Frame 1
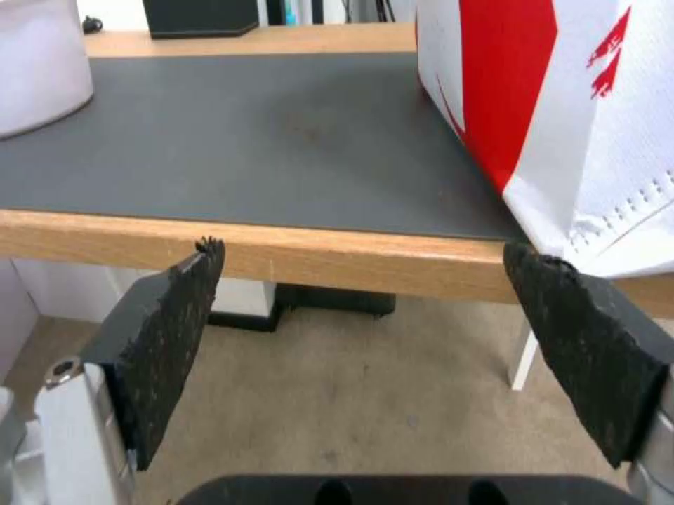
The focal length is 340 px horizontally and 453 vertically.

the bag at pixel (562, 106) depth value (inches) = 6
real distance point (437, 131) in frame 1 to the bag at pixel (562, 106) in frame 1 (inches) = 7
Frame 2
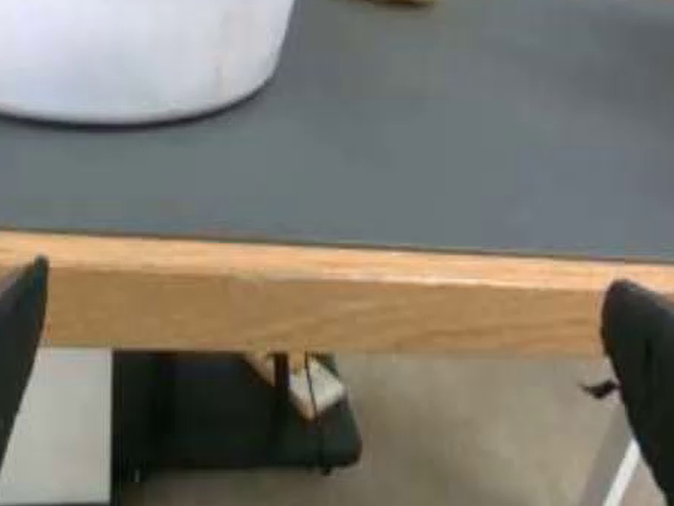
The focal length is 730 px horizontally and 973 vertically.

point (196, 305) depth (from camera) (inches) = 9
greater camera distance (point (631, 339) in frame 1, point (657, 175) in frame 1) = point (657, 175) in frame 1
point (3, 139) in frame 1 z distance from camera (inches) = 14
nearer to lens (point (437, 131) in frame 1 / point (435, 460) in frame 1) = point (437, 131) in frame 1
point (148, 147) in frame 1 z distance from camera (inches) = 12
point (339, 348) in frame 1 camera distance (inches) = 46
